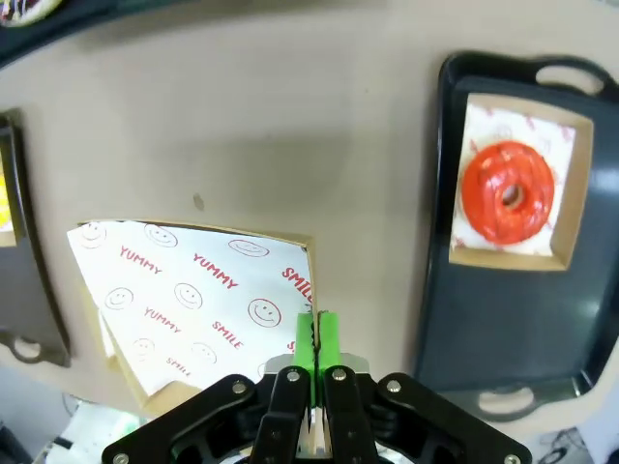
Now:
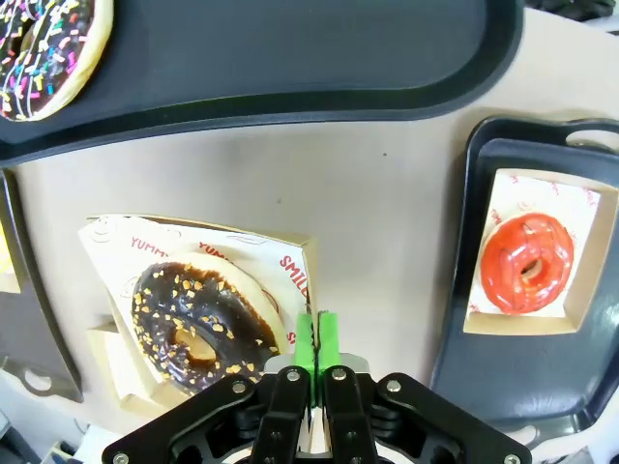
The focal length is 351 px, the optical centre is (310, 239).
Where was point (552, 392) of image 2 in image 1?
[548, 348]
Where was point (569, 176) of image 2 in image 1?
[542, 107]
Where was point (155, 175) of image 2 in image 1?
[153, 119]
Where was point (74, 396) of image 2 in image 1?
[63, 363]
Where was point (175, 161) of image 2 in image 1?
[172, 105]
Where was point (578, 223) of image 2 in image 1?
[557, 158]
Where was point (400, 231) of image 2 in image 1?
[383, 164]
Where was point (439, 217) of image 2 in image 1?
[419, 150]
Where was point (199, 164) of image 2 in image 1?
[194, 106]
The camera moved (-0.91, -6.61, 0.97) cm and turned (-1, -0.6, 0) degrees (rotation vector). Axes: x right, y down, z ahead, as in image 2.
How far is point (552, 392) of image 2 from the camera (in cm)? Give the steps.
In image 1: (548, 348)
Lens distortion: too large to triangulate
Estimated depth ≈ 34.2 cm
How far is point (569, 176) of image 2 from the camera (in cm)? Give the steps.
In image 1: (542, 107)
Lens distortion: too large to triangulate
Estimated depth ≈ 23.4 cm
